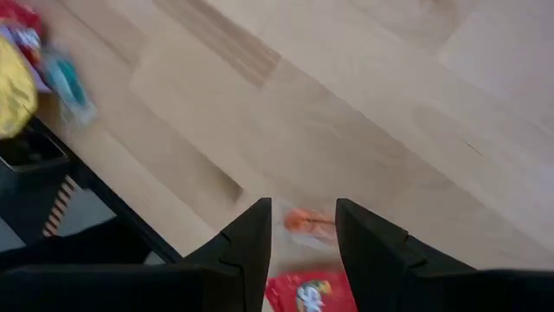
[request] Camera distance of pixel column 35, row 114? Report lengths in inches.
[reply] 10.8 inches, roughly.
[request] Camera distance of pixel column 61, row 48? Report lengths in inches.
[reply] 9.7 inches, roughly.
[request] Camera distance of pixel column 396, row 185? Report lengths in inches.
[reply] 6.8 inches, roughly.
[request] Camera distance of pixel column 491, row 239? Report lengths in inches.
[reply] 6.3 inches, roughly.
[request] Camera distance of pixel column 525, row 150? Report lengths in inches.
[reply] 5.8 inches, roughly.
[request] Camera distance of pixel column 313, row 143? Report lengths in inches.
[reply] 7.3 inches, roughly.
